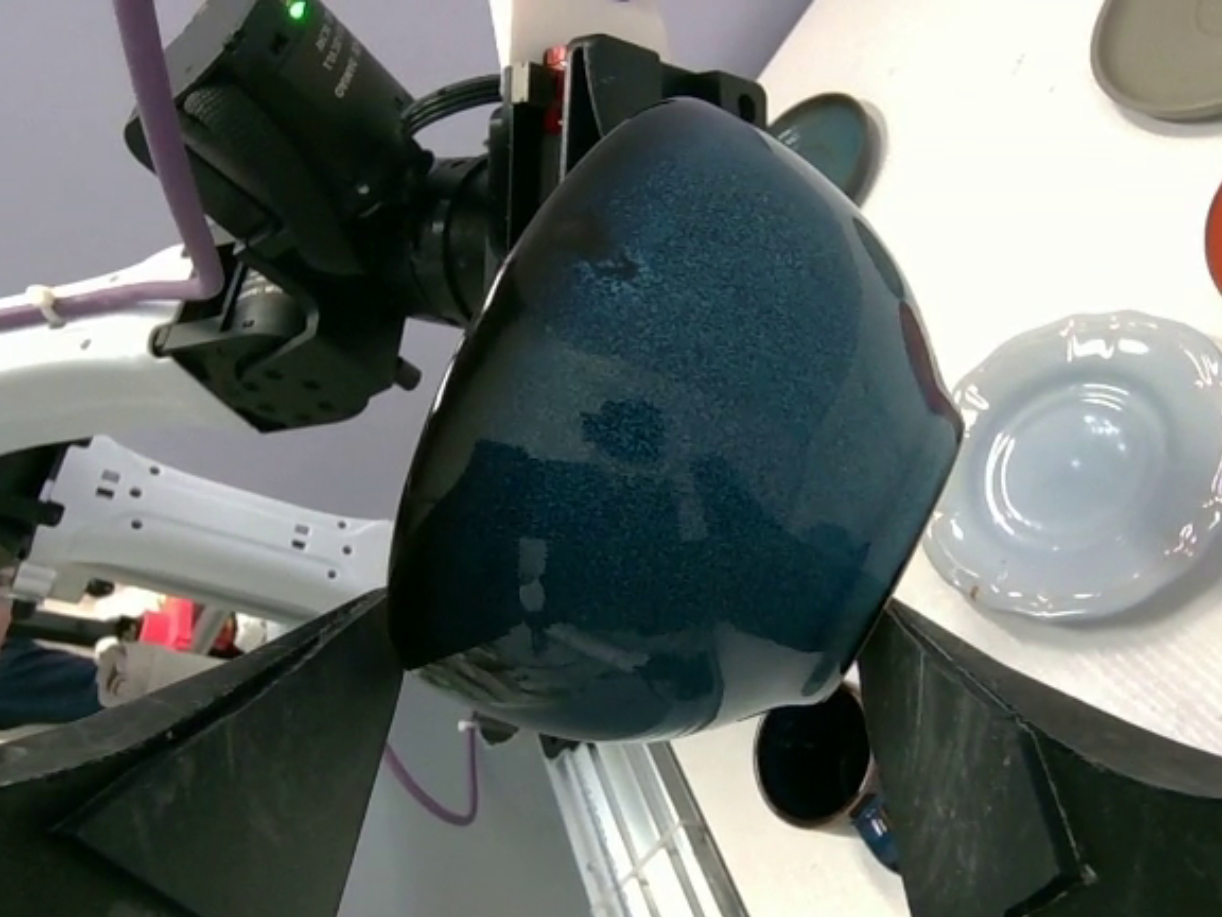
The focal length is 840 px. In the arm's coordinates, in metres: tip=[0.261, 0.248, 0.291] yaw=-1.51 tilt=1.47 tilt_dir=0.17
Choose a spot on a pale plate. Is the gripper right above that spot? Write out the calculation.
Pale plate: at (1100, 476)
Going straight down, the gripper lands at: (628, 608)
Gap right in the image ~ 0.012 m
Gap up in the image ~ 0.145 m
Image right, in the arm's axes = (cos(yaw), sin(yaw)) = (cos(-1.51), sin(-1.51)) = (0.061, -0.998)
Image up, in the arm's axes = (-sin(yaw), cos(yaw)) = (0.998, 0.061)
Move = gap right * image right + gap up * image up = 0.012 * (0.061, -0.998) + 0.145 * (0.998, 0.061) = (0.145, -0.003) m
New position = tip + move = (0.261, 0.248) + (0.145, -0.003) = (0.406, 0.245) m
Distance to move = sqrt(0.145**2 + (-0.003)**2) = 0.145 m
Lined up (within 0.02 m)? 0.145 >= 0.02, so no
